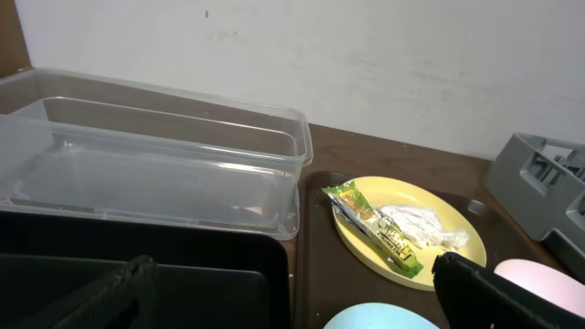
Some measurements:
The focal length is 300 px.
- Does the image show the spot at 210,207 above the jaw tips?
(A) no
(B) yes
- B
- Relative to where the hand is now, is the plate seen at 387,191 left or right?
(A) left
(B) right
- B
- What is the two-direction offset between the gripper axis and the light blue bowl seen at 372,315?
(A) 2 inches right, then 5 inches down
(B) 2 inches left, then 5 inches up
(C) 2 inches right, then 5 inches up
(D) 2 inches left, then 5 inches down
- A
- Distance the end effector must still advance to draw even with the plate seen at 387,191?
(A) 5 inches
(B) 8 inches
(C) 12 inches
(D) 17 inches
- C
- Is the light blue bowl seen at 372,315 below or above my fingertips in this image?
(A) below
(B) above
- A
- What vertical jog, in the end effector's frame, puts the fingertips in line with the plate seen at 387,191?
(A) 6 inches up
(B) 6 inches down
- B
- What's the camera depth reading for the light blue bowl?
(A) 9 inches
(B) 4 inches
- A
